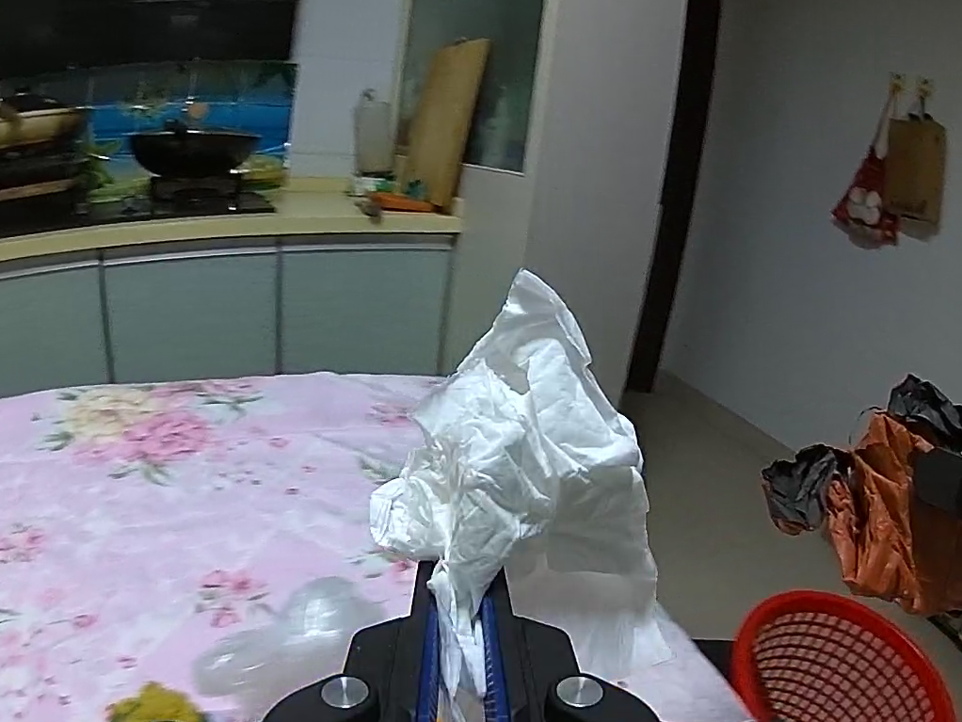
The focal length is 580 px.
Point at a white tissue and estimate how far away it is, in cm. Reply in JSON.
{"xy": [522, 479], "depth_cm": 11.4}
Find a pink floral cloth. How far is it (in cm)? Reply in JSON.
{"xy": [9, 564], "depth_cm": 29.6}
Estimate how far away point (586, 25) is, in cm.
81.0
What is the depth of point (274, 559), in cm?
35.2
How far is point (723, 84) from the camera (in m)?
1.857
